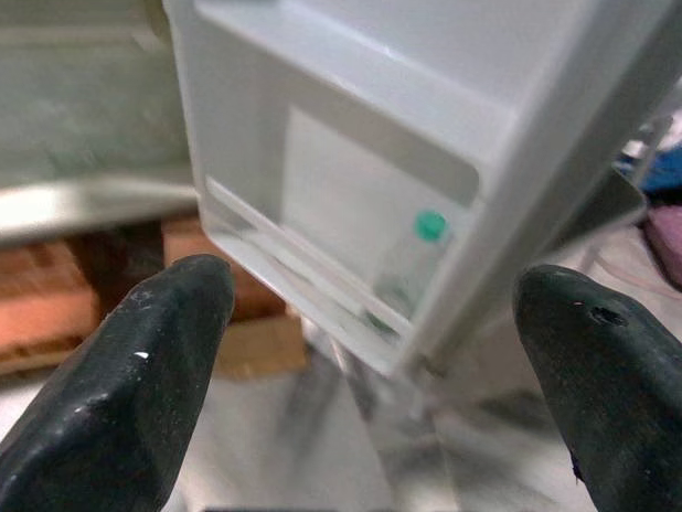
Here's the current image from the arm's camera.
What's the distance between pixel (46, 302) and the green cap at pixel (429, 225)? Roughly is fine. approximately 72 cm
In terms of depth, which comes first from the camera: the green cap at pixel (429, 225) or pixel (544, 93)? pixel (544, 93)
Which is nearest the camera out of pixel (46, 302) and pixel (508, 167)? pixel (508, 167)
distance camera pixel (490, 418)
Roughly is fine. approximately 88 cm
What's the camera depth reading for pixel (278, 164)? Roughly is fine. approximately 58 cm
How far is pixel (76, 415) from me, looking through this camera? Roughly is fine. approximately 5 cm
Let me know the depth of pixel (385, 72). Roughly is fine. approximately 36 cm
